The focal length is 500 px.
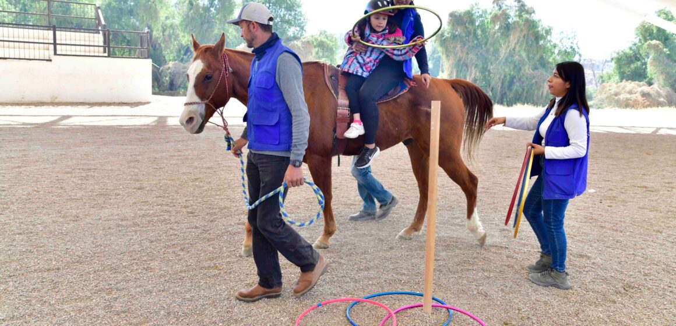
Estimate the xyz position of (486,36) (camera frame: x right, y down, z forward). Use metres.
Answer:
(9.94, -8.46, 33.25)

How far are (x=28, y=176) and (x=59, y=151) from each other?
204cm

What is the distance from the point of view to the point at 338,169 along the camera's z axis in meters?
7.94

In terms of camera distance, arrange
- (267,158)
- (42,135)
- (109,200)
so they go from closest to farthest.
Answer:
(267,158) → (109,200) → (42,135)

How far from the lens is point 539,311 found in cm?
300

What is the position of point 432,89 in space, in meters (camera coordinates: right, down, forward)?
(0.83, -0.65, 4.38)

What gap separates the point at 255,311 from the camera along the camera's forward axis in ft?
9.60

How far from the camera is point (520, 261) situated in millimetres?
3889

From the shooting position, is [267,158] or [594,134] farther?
[594,134]

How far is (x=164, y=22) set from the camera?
38.3 meters

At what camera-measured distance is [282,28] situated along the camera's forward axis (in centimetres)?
4428

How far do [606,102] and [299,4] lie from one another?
27674mm

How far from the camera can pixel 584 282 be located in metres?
3.47

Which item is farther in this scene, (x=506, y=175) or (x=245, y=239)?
(x=506, y=175)

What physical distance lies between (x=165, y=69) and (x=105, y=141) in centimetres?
2551

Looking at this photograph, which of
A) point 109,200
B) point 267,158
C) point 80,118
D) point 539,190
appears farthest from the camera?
point 80,118

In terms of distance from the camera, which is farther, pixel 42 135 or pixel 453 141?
pixel 42 135

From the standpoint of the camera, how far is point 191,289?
10.5 ft

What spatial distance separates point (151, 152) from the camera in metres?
8.63

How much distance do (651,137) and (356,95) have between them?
1231 cm

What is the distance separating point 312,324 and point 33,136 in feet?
29.9

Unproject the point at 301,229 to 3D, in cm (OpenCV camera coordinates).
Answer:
(-34, 62, 468)

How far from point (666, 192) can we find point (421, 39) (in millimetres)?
4712
